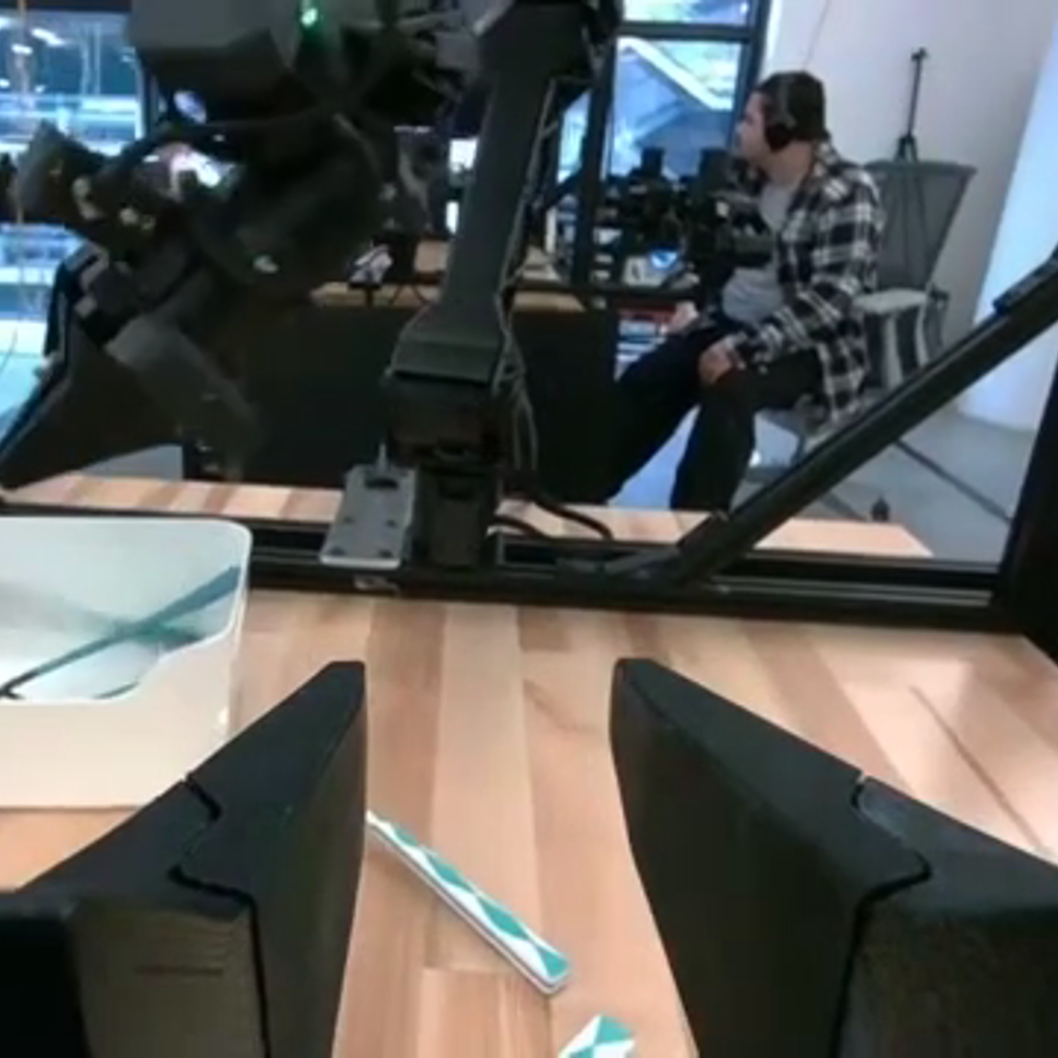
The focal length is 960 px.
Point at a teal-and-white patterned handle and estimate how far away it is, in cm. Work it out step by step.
Location: (489, 915)
Edge pixels: (386, 819), (563, 983)
Size in the image = √((563 − 386)² + (983 − 819)²) = 241 px
Actual size ≈ 9.5 cm
Depth = focal length × actual size ÷ size in the image = 960 × 9.5 ÷ 241 = 37.8 cm
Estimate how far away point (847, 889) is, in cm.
6.1
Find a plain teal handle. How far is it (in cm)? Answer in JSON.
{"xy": [154, 627], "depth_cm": 48.8}
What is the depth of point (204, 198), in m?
0.356
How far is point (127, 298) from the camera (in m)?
0.363
